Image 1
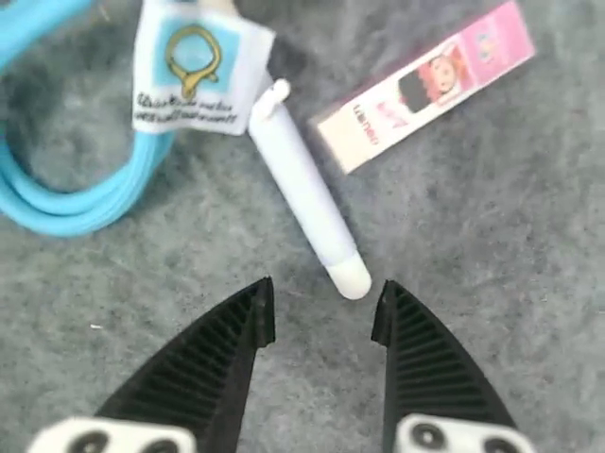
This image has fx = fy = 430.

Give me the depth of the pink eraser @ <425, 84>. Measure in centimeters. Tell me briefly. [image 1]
Estimated at 11.2 centimetres.

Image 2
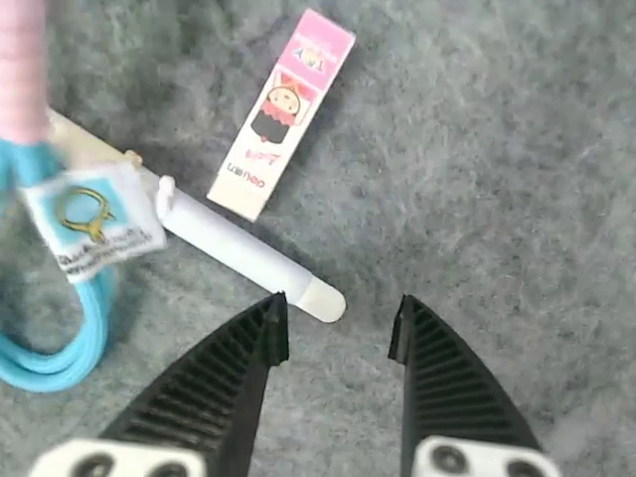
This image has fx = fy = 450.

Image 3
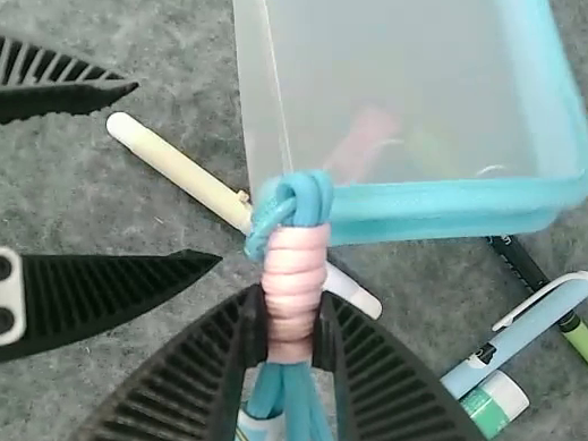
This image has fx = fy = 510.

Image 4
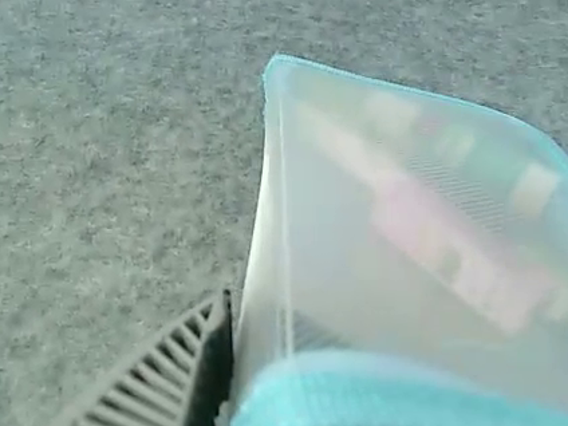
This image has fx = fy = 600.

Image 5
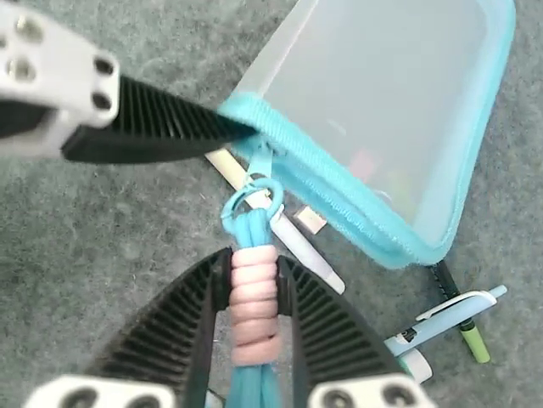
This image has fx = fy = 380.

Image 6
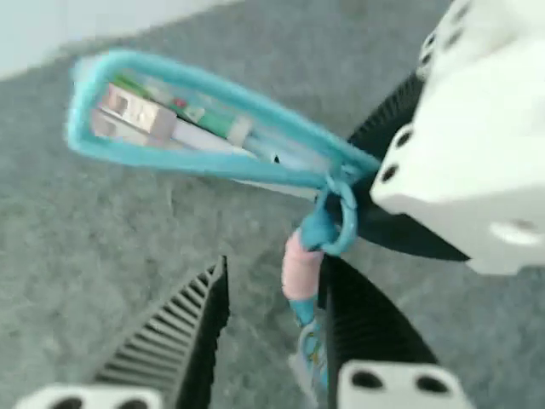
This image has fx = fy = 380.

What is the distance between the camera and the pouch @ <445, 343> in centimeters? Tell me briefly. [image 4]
It's roughly 17.4 centimetres from the lens.

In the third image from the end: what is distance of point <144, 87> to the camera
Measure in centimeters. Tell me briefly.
I'd estimate 26.6 centimetres.

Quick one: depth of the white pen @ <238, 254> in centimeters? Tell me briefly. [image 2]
Roughly 14.1 centimetres.

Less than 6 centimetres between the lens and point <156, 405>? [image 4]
no

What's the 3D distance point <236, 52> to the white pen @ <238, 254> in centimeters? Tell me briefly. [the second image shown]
Just about 6.4 centimetres.

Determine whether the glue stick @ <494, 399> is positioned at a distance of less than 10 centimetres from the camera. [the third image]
no

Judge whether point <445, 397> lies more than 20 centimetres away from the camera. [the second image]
no

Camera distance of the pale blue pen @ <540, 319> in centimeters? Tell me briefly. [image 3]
I'd estimate 21.9 centimetres.

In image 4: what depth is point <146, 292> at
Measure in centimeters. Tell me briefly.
Depth: 21.0 centimetres.

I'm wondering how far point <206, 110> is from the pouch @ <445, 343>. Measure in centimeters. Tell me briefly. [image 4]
I'd say 14.2 centimetres.

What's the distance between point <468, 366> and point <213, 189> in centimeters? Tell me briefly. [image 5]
Around 20.6 centimetres.

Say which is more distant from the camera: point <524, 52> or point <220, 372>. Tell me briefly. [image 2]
Looks like point <524, 52>.

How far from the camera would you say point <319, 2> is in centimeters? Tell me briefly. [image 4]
It's roughly 30.3 centimetres from the lens.

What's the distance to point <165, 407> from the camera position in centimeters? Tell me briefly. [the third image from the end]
Around 9.6 centimetres.

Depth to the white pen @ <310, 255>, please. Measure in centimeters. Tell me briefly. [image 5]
It's roughly 23.7 centimetres from the lens.

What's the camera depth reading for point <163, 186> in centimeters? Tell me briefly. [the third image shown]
Its depth is about 23.2 centimetres.

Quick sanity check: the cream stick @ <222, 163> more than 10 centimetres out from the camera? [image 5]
yes

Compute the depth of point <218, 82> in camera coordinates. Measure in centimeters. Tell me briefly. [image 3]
Depth: 23.5 centimetres.

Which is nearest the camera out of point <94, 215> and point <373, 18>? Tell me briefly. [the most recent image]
Point <94, 215>, it seems.

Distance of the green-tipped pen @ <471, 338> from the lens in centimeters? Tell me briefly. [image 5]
25.3 centimetres from the camera.

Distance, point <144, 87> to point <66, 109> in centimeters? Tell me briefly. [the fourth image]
Around 3.3 centimetres.

